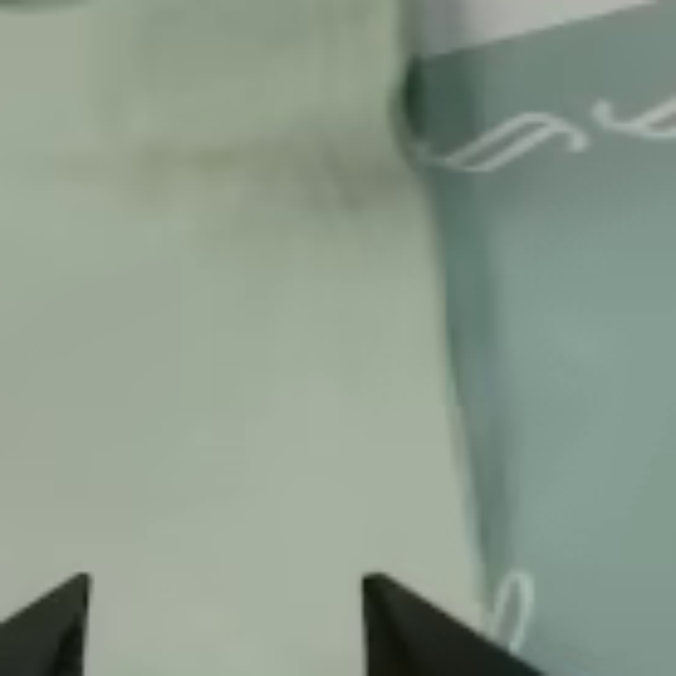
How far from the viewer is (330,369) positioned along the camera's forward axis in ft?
0.84

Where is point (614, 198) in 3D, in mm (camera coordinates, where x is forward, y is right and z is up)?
(221, 52, 26)

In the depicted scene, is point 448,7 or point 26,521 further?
point 26,521

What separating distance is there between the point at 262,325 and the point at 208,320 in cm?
1.5

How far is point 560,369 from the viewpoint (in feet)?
0.77

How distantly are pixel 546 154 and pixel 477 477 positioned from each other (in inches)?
2.78

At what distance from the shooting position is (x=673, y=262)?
0.22m

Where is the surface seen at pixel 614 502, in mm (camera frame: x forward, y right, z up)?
(236, 56, -34)

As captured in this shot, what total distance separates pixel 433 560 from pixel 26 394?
0.12 m

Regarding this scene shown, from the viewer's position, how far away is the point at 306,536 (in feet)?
0.89

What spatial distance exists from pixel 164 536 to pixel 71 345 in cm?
5.6

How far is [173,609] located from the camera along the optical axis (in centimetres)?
29.6

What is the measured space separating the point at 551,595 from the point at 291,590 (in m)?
0.06

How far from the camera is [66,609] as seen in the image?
0.553ft

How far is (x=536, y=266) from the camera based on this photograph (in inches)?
9.10

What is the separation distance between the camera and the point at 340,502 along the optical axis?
0.26 meters

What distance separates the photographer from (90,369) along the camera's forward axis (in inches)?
11.41

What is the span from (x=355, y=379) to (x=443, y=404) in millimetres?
21

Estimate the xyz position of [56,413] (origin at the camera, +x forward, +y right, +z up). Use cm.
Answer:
(29.9, -7.6, -2.1)
